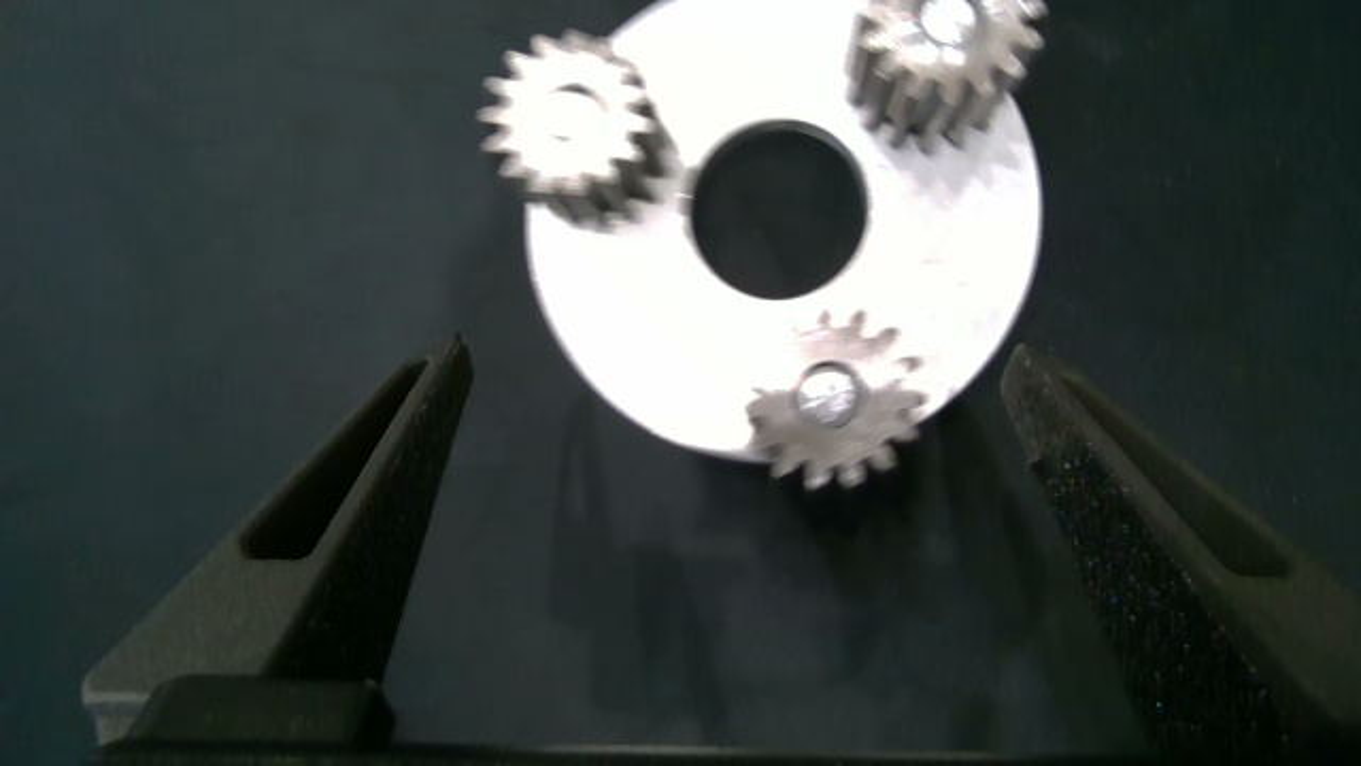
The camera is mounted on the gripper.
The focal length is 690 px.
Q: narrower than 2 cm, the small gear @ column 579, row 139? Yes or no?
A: no
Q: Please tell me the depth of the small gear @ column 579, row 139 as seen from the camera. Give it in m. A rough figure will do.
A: 0.17 m
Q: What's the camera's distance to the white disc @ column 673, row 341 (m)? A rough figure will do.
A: 0.19 m
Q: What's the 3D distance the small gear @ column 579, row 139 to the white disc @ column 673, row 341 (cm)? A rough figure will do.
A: 6 cm
